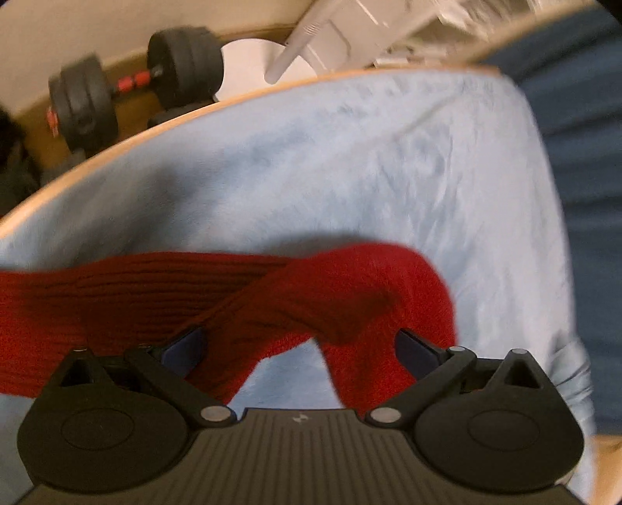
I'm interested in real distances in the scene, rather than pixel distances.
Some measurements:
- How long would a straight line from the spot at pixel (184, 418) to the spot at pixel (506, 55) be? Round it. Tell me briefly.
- About 113cm.
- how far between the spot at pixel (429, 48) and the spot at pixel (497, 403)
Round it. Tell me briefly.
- Approximately 103cm.
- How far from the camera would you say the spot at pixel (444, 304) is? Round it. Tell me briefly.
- Looks like 19cm.
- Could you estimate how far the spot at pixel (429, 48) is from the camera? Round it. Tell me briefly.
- Approximately 69cm.
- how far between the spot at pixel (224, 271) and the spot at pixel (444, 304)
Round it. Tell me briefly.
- Close to 15cm.
